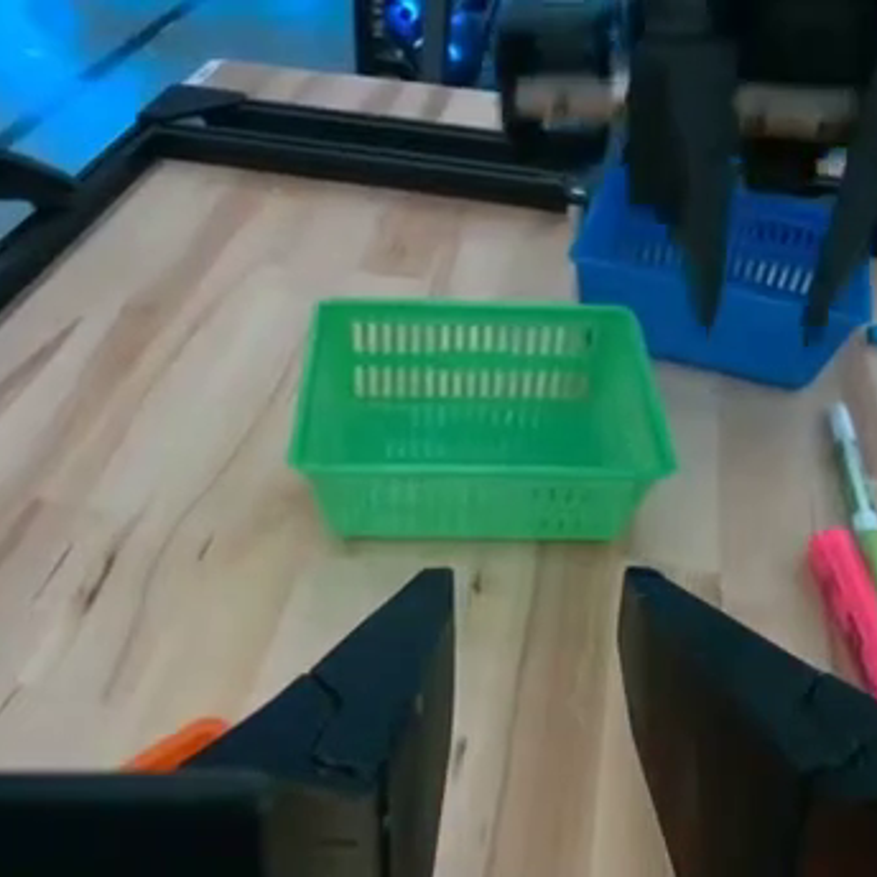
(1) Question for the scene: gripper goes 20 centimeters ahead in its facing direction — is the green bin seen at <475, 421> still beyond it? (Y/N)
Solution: Y
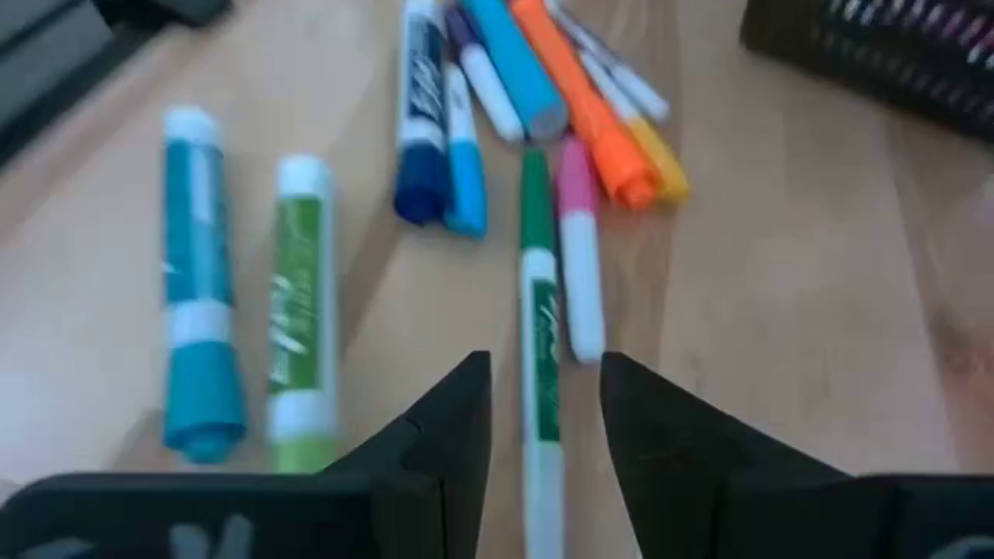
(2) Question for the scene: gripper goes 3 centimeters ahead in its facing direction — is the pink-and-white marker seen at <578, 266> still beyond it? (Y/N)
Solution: Y
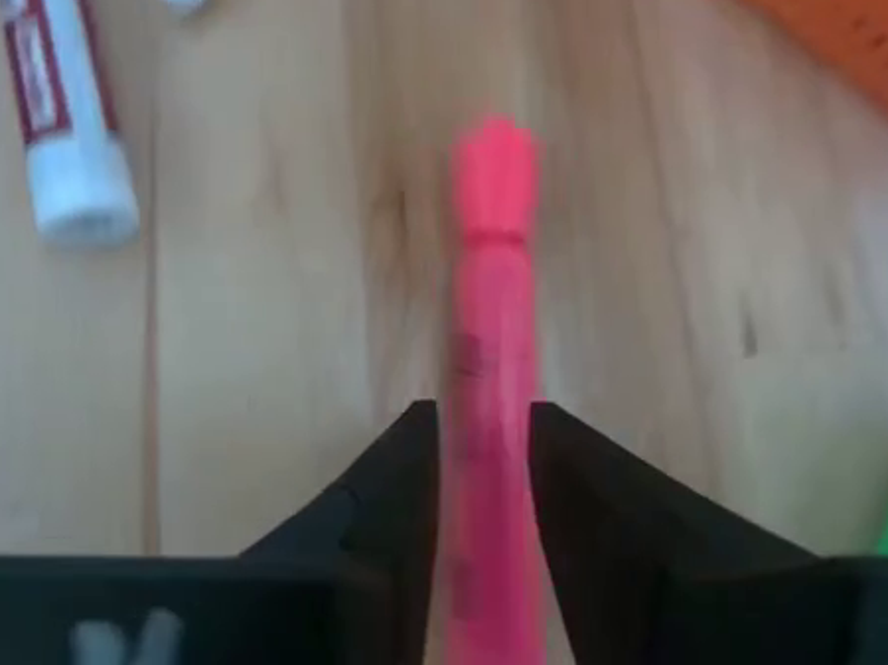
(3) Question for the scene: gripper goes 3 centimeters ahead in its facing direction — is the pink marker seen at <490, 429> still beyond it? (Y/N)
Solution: N
